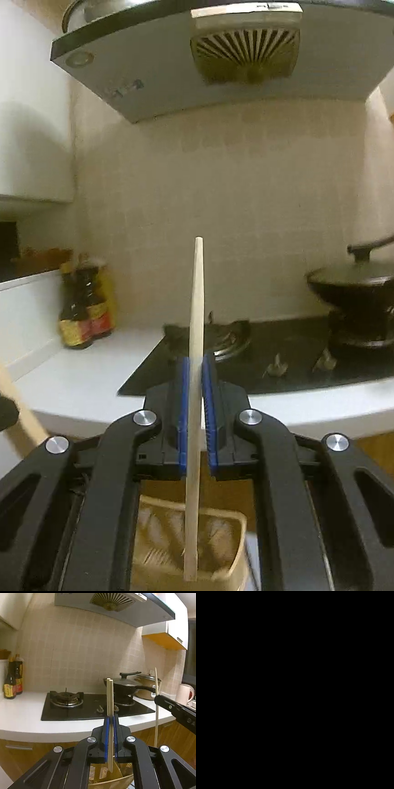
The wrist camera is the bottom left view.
Quick one: depth of the spot at pixel (39, 746)? I need it in m.
Around 0.354 m

Could you estimate how much farther the white kettle at (186, 693) is from the camera than the lidded black pan at (128, 685)? I need it in m.
Around 0.144 m

Range to the rice cooker at (144, 694)? I need it in m.
Around 0.967 m

